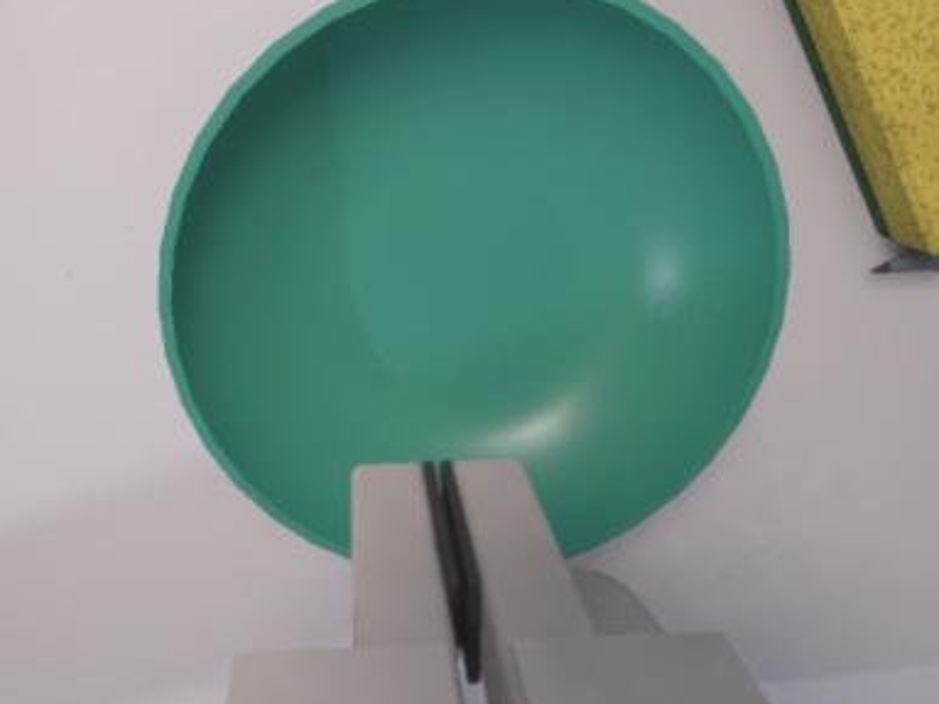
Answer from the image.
The move that takes the tool tip to the bowl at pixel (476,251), in its own frame, is 2 cm right, 1 cm up and 12 cm forward.
The fingertips would draw even with the spot at pixel (167,236) after a forward move of 8 cm.
The vertical component of the spot at pixel (167,236)'s offset from the gripper axis, in the wrist image, is 2 cm up.
